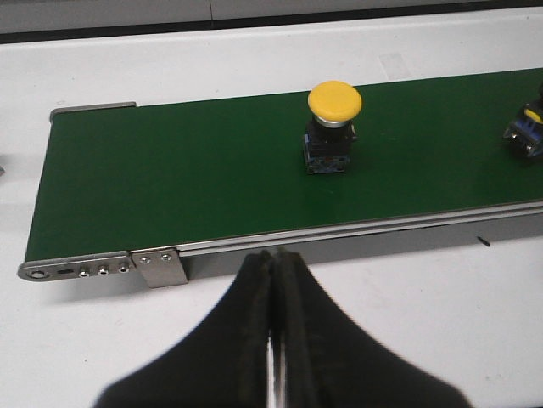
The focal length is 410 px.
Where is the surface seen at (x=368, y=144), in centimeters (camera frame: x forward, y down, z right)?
(36.7, -3.5, 8.5)

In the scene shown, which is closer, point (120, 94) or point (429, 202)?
point (429, 202)

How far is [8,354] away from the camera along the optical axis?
0.34 meters

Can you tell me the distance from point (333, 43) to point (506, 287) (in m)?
0.36

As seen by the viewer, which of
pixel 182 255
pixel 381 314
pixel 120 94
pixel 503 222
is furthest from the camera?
pixel 120 94

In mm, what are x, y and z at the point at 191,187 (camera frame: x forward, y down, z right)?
(342, 2, -67)

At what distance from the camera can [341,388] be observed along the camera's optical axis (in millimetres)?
61

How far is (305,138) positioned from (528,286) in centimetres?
23.9

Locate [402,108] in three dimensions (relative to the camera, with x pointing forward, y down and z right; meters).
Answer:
(0.392, -0.072, 0.123)

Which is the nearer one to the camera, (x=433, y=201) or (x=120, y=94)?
(x=433, y=201)

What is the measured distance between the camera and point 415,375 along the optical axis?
0.212ft

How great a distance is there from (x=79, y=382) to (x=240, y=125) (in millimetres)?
246

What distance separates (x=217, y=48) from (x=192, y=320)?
0.35 m

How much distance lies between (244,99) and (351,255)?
0.18 meters

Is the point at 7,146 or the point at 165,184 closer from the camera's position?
the point at 165,184

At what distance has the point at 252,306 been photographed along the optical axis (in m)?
0.09

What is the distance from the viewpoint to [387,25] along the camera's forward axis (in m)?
0.57

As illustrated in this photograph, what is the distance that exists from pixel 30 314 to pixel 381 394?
37.5cm

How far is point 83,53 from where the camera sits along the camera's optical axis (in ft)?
1.75

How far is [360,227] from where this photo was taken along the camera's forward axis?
1.072 ft

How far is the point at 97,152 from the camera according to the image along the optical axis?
0.36 metres

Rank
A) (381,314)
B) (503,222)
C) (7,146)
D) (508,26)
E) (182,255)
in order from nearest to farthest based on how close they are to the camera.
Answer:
1. (182,255)
2. (381,314)
3. (503,222)
4. (7,146)
5. (508,26)

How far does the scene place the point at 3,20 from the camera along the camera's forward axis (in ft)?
1.73
